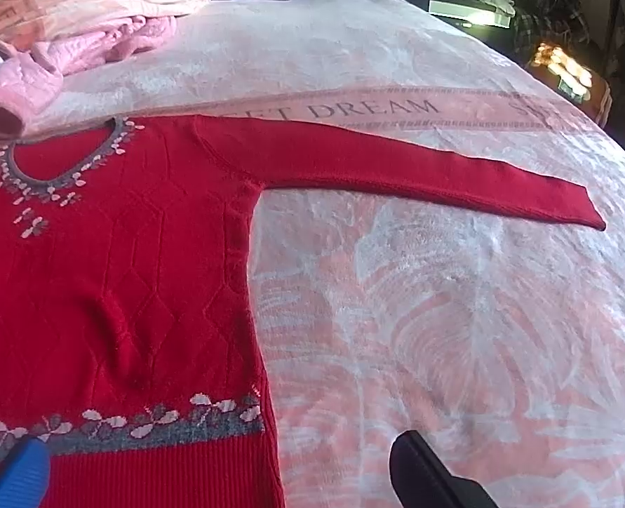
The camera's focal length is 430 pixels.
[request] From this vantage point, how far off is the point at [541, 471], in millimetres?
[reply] It's roughly 241 millimetres from the lens.
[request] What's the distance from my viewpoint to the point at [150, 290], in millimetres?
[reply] I'd estimate 331 millimetres.
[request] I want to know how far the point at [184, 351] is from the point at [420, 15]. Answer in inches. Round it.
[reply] Looks like 50 inches.
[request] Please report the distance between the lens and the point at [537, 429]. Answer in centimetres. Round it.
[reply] Close to 27 centimetres.
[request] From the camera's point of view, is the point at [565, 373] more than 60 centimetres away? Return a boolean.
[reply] false
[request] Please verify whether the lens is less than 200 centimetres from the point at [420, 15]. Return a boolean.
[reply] true
